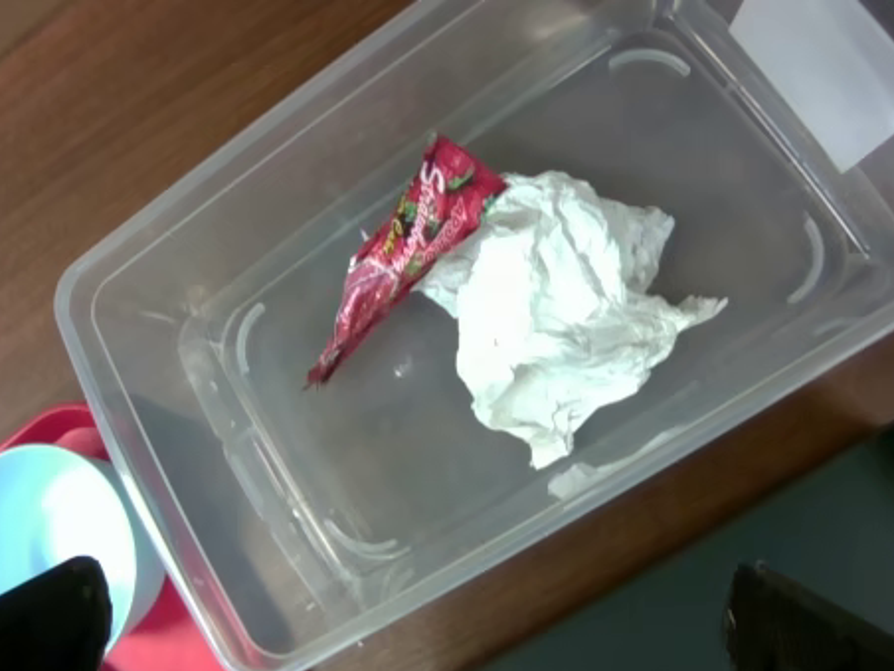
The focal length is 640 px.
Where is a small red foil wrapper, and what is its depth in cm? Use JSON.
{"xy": [436, 216], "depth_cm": 30.0}
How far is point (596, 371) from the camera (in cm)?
28.5
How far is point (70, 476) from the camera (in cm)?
35.5
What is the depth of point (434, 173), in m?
0.301
